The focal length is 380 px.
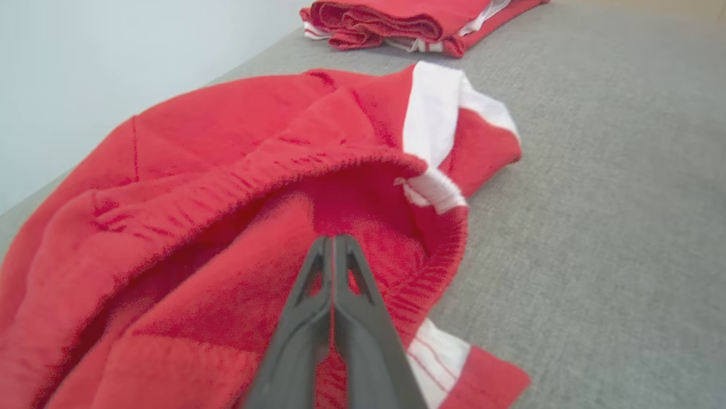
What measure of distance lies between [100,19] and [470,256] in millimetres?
445

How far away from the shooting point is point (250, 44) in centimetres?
55.7

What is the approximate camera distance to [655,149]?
0.719ft

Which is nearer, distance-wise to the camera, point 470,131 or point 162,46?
point 470,131

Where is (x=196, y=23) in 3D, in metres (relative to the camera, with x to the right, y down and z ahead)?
(-0.210, -0.229, 0.476)

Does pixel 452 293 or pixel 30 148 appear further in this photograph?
pixel 30 148

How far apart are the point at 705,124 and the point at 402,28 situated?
0.664 feet

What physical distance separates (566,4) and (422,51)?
0.21m

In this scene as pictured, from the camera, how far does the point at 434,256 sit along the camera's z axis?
146 mm

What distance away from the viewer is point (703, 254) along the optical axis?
0.17 metres

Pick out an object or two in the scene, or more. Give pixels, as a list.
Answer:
- garment (180, 251)

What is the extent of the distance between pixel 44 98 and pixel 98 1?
11.5 centimetres

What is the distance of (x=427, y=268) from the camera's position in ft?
0.46

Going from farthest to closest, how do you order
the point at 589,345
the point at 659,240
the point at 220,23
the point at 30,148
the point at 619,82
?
1. the point at 220,23
2. the point at 30,148
3. the point at 619,82
4. the point at 659,240
5. the point at 589,345

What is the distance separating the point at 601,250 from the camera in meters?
0.16

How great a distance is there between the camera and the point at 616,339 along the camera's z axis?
0.439 ft

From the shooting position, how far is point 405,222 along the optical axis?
15.2 centimetres

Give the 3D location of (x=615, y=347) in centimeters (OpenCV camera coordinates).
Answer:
(8.6, 4.9, 13.2)
